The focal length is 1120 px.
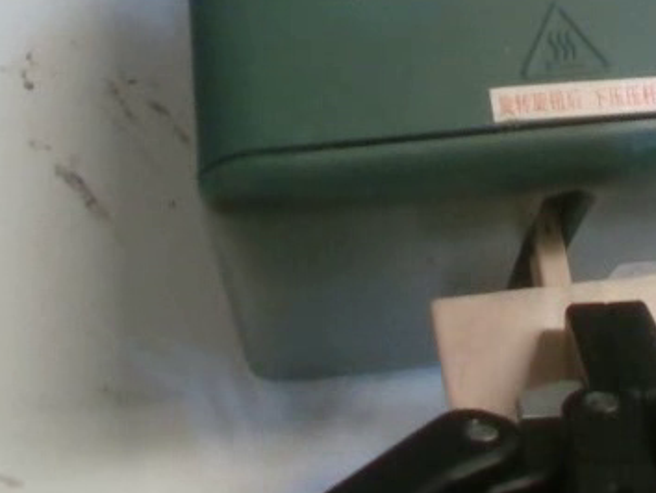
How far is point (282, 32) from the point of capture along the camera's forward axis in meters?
0.187

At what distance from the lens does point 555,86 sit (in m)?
0.183

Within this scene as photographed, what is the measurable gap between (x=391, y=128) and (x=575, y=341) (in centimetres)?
4.6

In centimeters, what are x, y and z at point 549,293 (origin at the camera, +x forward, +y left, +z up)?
(20.0, -4.0, -0.9)

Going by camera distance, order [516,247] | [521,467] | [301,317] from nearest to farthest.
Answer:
[521,467] → [516,247] → [301,317]

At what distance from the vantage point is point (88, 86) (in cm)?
36.2

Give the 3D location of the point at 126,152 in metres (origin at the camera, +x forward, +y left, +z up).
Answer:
(0.355, 0.062, 0.029)

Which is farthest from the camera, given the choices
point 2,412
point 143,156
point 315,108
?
point 143,156

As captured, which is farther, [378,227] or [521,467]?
[378,227]

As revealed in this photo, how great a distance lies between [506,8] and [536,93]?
0.65 inches

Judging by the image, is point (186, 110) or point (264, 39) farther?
point (186, 110)

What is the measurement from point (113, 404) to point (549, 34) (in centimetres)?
19.2

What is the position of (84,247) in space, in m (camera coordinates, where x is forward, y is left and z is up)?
(0.345, 0.073, 0.000)

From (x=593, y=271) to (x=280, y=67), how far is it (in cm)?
9.3

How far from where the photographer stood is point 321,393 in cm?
32.9

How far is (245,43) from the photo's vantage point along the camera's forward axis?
18.7 cm

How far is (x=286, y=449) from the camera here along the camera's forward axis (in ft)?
1.065

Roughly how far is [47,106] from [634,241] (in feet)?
0.681

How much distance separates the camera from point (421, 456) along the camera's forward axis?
0.131 meters

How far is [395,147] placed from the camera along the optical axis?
0.182 m

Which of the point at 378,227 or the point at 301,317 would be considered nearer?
the point at 378,227

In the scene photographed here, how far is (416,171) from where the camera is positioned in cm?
18.3
